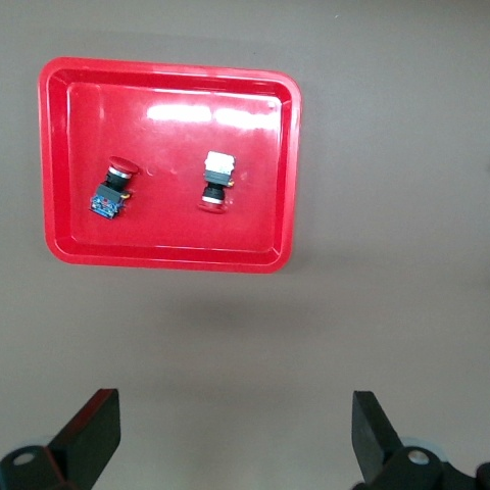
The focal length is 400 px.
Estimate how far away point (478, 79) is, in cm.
53.2
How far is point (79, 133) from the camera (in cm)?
53.0
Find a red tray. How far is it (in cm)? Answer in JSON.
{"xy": [151, 114], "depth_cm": 52.9}
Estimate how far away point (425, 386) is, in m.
0.621
